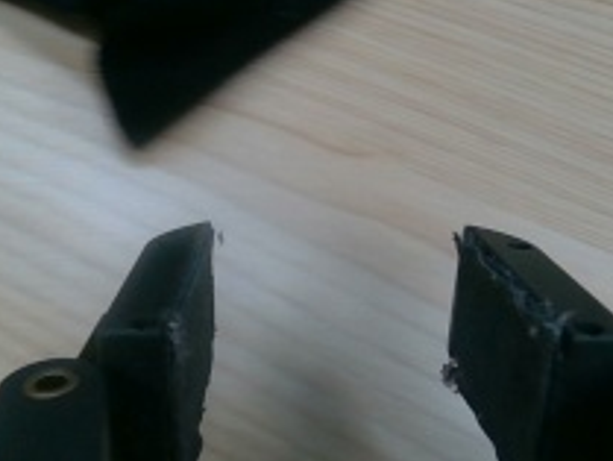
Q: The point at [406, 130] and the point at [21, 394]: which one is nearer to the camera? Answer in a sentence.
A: From the camera's viewpoint, the closer of the point at [406, 130] and the point at [21, 394] is the point at [21, 394].
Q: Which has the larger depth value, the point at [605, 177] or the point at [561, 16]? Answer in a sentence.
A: Between the point at [605, 177] and the point at [561, 16], the object deeper in the scene is the point at [561, 16].
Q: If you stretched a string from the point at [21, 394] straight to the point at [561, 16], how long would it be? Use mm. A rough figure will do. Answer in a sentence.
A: Measured in 3D, the distance from the point at [21, 394] to the point at [561, 16] is 181 millimetres.
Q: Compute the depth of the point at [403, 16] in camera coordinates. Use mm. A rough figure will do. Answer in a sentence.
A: From the lens, the point at [403, 16] is about 184 millimetres away.
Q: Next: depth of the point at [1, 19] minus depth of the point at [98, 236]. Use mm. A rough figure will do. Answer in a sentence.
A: The point at [1, 19] is more remote from the camera than the point at [98, 236] by 27 millimetres.
